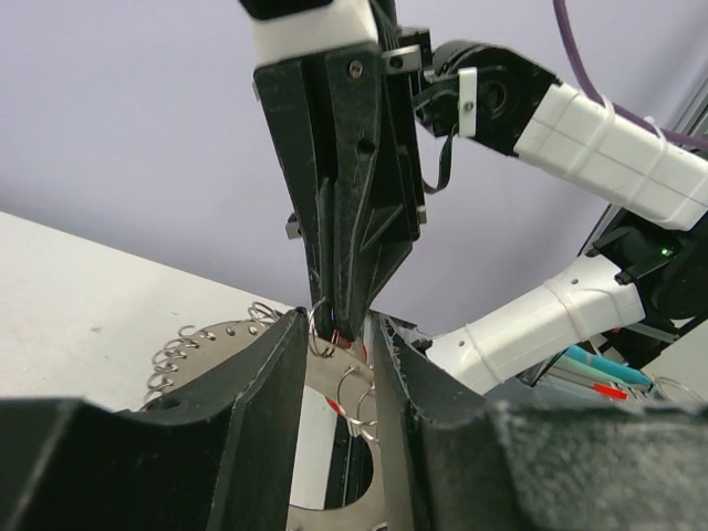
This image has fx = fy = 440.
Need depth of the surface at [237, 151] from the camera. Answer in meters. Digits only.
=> 0.65
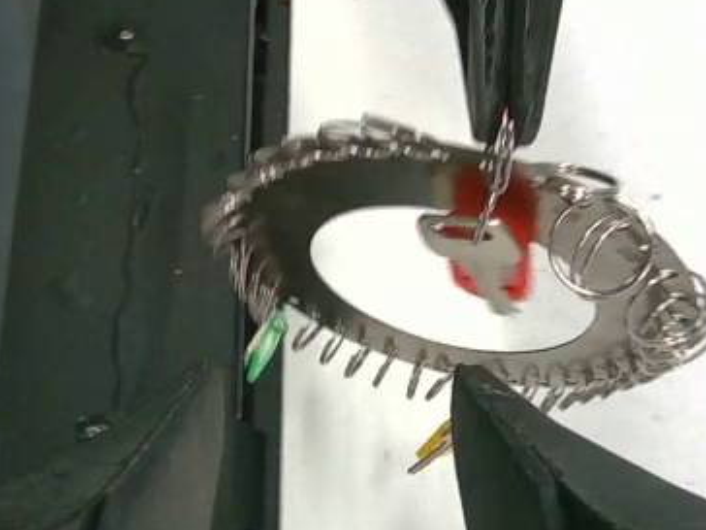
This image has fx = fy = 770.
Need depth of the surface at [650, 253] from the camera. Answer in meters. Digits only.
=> 0.18
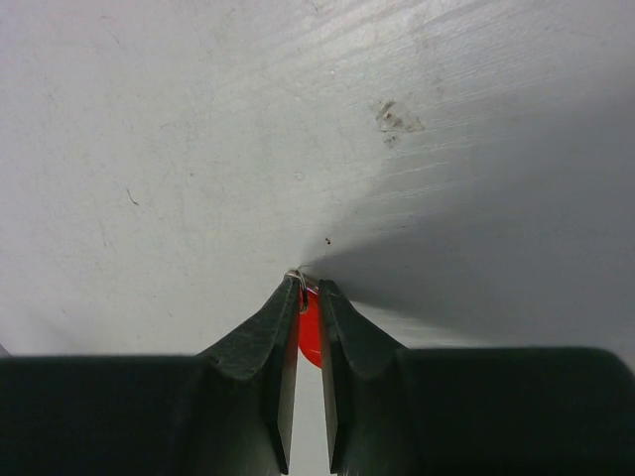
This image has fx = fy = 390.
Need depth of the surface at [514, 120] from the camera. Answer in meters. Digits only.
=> 0.09
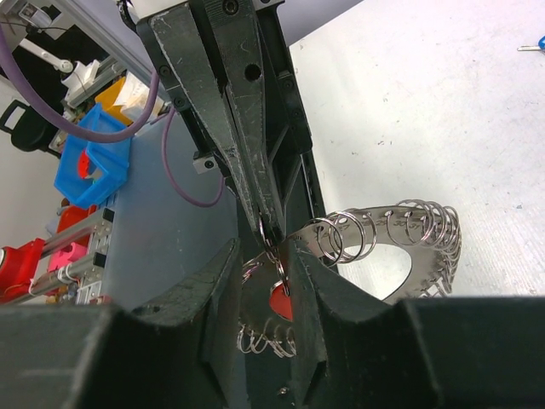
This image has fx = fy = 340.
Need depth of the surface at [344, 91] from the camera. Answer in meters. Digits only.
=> 0.59
